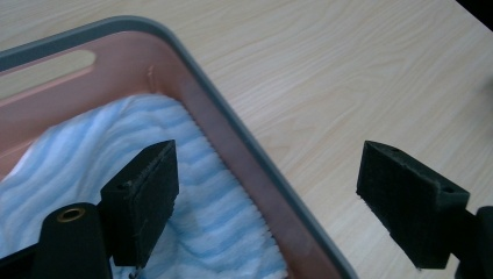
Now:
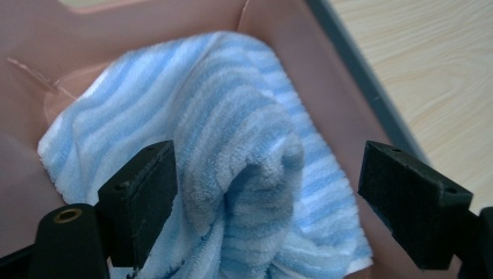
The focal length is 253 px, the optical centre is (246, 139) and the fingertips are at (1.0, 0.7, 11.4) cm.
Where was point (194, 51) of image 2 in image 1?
[111, 116]
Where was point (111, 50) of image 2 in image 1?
[32, 130]
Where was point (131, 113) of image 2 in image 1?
[55, 183]
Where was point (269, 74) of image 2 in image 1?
[177, 126]
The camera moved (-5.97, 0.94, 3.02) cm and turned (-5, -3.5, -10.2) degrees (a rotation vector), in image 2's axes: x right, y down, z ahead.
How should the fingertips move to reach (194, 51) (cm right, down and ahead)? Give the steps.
Same point in image 1: (111, 116)
Lens distortion: small
Without the rotation = (111, 116) rotated by (5, 3.5, 10.2) degrees = (136, 73)
Disparity in x = 136 - 194 = -58 px
Pixels from centre = 136 - 246 = -110 px
Depth = (focal length * move right - pixels from centre * move ahead) / disparity = (253 * (-5.97) - (-110) * 3.02) / (-58) = (-1510.41 - (-332.2)) / (-58) = -1178.21 / (-58) = 20.3 cm
Right of the camera = (x - centre x) * depth / focal length = (194 - 246) * 20.3 / 253 = -4.2 cm
Down from the camera = (y - centre y) * depth / focal length = (51 - 139) * 20.3 / 253 = -7.1 cm
From the fingertips = (right, down, depth) - fingertips = (-4.2, -7.1, 20.3) - (1.0, 0.7, 11.4) = (-5.2, -7.8, 8.9) cm
Would closing now pinch that exact spot? no
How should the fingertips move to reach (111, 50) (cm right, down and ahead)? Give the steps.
Same point in image 1: (32, 130)
Lens distortion: small
Without the rotation = (32, 130) rotated by (5, 3.5, 10.2) degrees = (61, 74)
Disparity in x = 61 - 111 = -50 px
Pixels from centre = 61 - 246 = -185 px
Depth = (focal length * move right - pixels from centre * move ahead) / disparity = (253 * (-5.97) - (-185) * 3.02) / (-50) = (-1510.41 - (-558.7)) / (-50) = -951.71 / (-50) = 19.0 cm
Right of the camera: about -10.3 cm
Down from the camera: about -6.8 cm
From the fingertips = (right, down, depth) - fingertips = (-10.3, -6.8, 19.0) - (1.0, 0.7, 11.4) = (-11.3, -7.5, 7.6) cm
Would closing now pinch that exact spot? no
